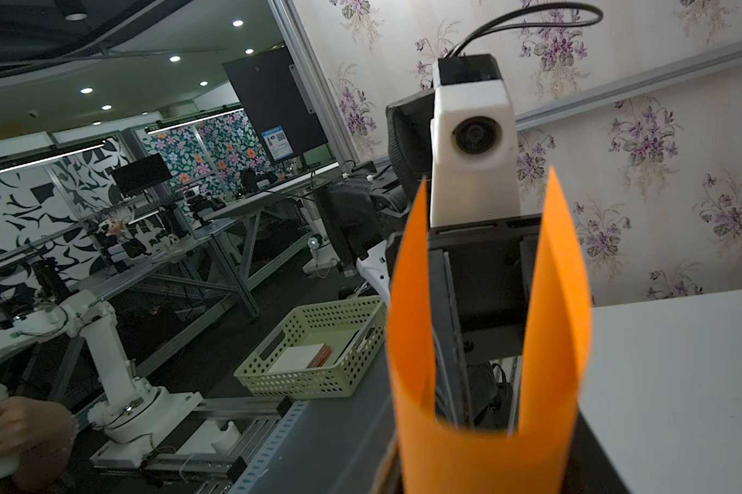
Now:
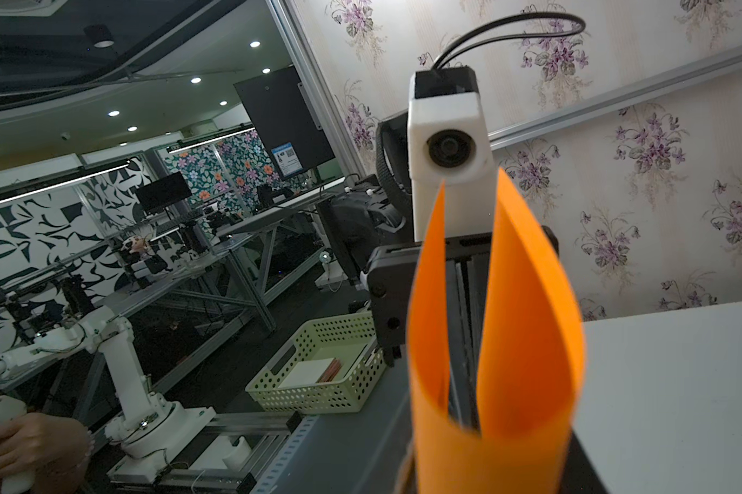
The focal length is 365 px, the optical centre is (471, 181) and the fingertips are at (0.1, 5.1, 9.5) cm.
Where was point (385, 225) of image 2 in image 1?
[389, 210]
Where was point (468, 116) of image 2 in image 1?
[497, 104]
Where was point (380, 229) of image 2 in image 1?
[384, 213]
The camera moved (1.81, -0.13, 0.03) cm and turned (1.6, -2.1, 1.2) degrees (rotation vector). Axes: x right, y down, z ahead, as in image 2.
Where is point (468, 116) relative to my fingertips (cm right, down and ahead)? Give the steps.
In image 1: (497, 104)
Lens distortion: small
Without the rotation = (497, 104) rotated by (-1.6, 2.1, -1.2) degrees = (509, 114)
Parallax in x = 509 - 468 = 41 px
Pixels from centre = 509 - 471 = 38 px
Depth = (focal length * move right - pixels from centre * move ahead) / parallax = (365 * 1.81 - 38 * 0.03) / 41 = (660.65 - 1.14) / 41 = 659.51 / 41 = 16.1 cm
Right of the camera ≈ -0.2 cm
Down from the camera ≈ -2.6 cm
From the fingertips = (right, down, depth) - fingertips = (-0.2, -2.6, 16.1) - (0.1, 5.1, 9.5) = (-0.3, -7.7, 6.6) cm
Is that point where the fingertips would close? no
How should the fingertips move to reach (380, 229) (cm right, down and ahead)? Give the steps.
In image 1: (384, 213)
Lens distortion: small
Without the rotation = (384, 213) rotated by (-1.6, 2.1, -1.2) degrees = (399, 225)
Parallax in x = 399 - 380 = 19 px
Pixels from centre = 399 - 471 = -72 px
Depth = (focal length * move right - pixels from centre * move ahead) / parallax = (365 * 1.81 - (-72) * 0.03) / 19 = (660.65 - (-2.16)) / 19 = 662.81 / 19 = 34.9 cm
Right of the camera ≈ -8.7 cm
Down from the camera ≈ 4.3 cm
From the fingertips = (right, down, depth) - fingertips = (-8.7, 4.3, 34.9) - (0.1, 5.1, 9.5) = (-8.8, -0.8, 25.4) cm
Is that point where the fingertips would close? no
